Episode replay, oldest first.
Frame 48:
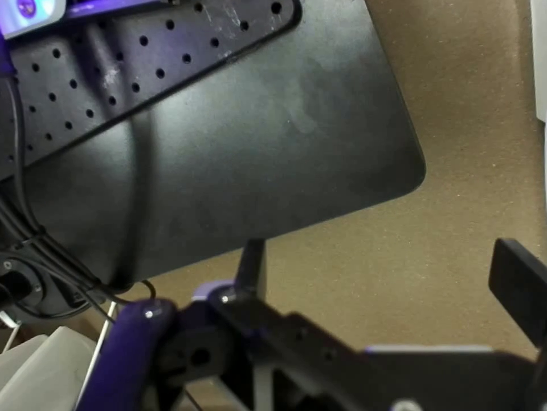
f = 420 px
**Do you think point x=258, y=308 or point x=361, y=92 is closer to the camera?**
point x=258, y=308

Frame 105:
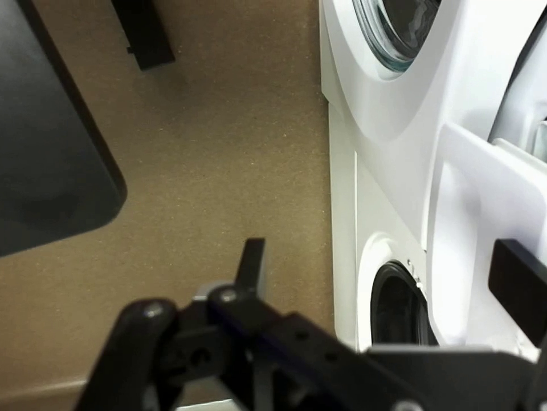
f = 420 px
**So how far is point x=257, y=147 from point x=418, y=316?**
48.4 centimeters

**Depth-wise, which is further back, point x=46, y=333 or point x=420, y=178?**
point x=46, y=333

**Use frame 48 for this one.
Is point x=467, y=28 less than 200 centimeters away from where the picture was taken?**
yes

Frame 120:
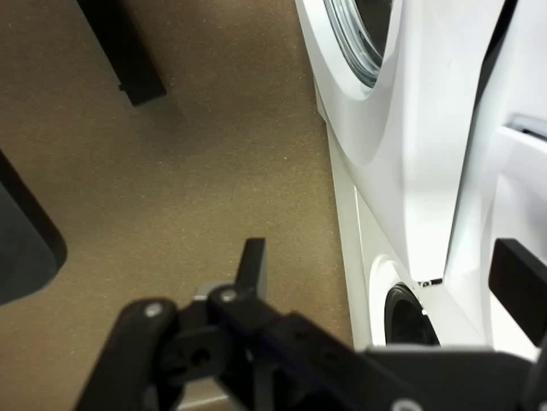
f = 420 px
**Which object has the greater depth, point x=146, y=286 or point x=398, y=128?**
point x=146, y=286

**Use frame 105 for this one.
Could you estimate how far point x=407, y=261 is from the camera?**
49.9 centimeters

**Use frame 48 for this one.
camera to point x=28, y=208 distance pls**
31.7 centimeters

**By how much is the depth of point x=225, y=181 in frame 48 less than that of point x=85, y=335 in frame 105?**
79.0 centimeters

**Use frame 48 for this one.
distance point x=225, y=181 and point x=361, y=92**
12.8 centimeters

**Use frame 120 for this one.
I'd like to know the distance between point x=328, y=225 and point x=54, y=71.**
63.6 centimeters

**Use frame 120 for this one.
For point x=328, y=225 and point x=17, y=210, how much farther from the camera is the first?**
76.7 centimeters

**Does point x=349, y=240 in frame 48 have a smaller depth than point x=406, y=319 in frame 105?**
no

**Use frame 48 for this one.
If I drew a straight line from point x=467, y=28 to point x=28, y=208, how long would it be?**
85.5 centimeters

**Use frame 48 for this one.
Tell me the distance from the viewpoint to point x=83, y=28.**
32.1 centimeters

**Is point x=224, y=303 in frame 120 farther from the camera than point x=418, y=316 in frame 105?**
no

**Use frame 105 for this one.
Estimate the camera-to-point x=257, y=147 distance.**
93.4 centimeters

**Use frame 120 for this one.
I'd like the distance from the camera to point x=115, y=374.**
8.8 centimeters

